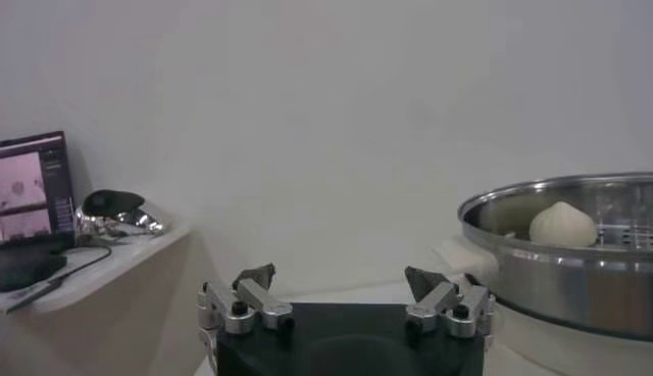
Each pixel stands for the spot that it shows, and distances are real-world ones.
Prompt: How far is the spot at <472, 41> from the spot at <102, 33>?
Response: 776 millimeters

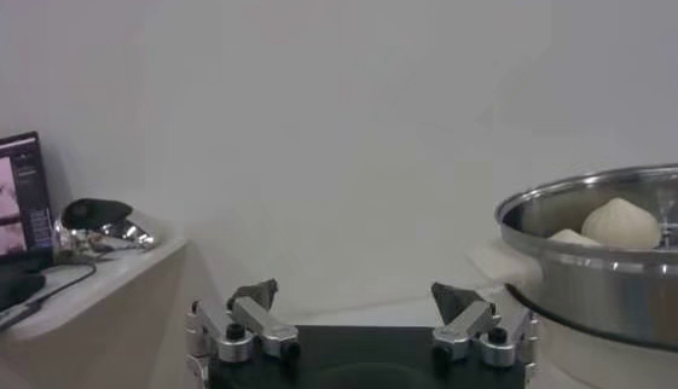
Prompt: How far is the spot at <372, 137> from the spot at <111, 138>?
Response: 505 millimeters

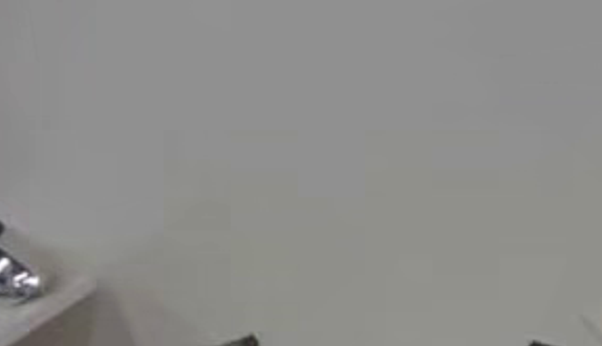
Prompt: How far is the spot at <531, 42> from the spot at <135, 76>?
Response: 422 millimeters

